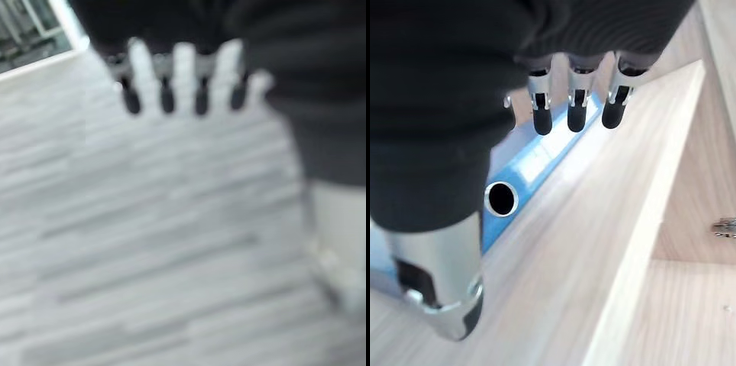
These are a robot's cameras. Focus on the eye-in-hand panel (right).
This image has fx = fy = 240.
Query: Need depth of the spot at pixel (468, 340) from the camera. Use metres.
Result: ~0.111 metres
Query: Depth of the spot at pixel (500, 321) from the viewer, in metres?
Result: ~0.113 metres
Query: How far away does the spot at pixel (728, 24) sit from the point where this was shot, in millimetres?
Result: ~254 millimetres
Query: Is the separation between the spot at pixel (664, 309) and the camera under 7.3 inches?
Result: No
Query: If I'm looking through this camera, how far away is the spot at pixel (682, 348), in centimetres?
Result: ~31.9 centimetres
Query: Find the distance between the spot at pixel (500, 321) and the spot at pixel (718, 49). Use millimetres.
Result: ~320 millimetres
